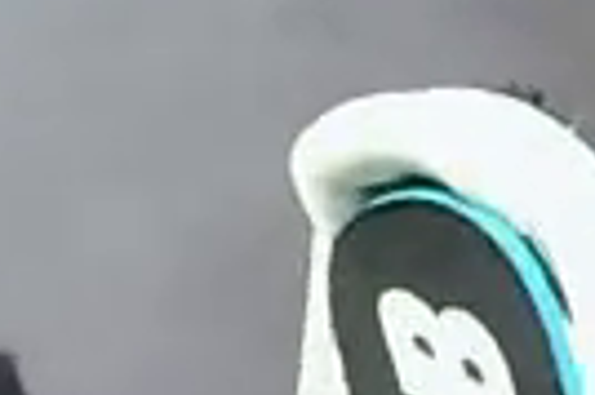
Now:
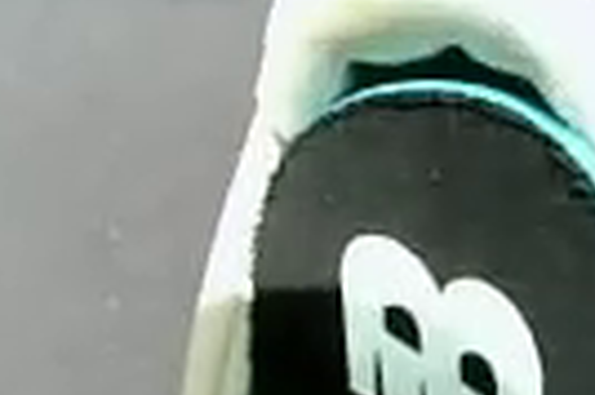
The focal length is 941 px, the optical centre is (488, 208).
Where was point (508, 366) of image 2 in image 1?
[488, 363]
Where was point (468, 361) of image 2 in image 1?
[465, 363]
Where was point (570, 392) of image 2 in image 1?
[526, 378]
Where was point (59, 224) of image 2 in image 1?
[259, 314]
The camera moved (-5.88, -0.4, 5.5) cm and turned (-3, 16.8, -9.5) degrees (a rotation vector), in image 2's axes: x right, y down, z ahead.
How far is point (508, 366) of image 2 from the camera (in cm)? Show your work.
Match in image 1: (488, 363)
Lens distortion: small
With the camera's turn undone = (488, 363) rotated by (3, -16.8, 9.5) degrees = (183, 293)
Disparity in x = 183 − 508 = -325 px
Pixels from centre = 183 − 488 = -305 px
Depth = (focal length × move right − pixels from centre × move ahead) / disparity = (941 × (-5.88) − (-305) × 5.5) / (-325) = (-5533.08 − (-1677.5)) / (-325) = -3855.58 / (-325) = 11.9 cm
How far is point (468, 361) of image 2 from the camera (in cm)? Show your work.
Match in image 1: (465, 363)
Lens distortion: small
With the camera's turn undone = (465, 363) rotated by (3, -16.8, 9.5) degrees = (158, 290)
Disparity in x = 158 − 468 = -310 px
Pixels from centre = 158 − 488 = -330 px
Depth = (focal length × move right − pixels from centre × move ahead) / disparity = (941 × (-5.88) − (-330) × 5.5) / (-310) = (-5533.08 − (-1815)) / (-310) = -3718.08 / (-310) = 12.0 cm
